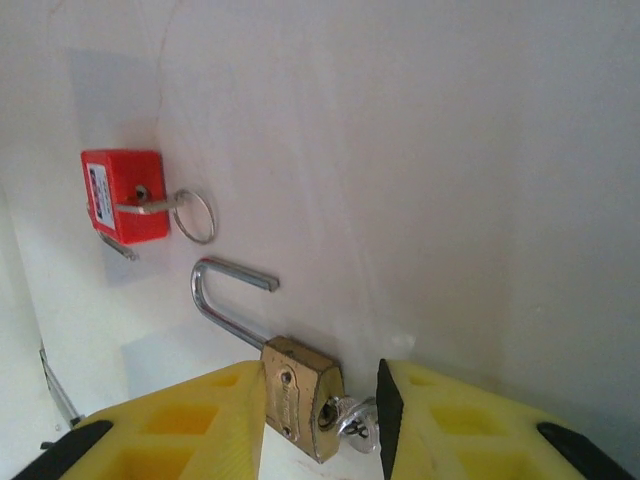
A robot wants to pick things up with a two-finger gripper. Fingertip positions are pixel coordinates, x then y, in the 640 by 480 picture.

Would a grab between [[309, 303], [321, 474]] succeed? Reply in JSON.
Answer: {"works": true}

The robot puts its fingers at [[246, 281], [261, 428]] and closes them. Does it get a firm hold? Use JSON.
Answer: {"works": false, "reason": "misses"}

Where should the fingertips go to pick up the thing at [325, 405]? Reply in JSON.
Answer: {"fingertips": [[318, 319], [330, 472]]}

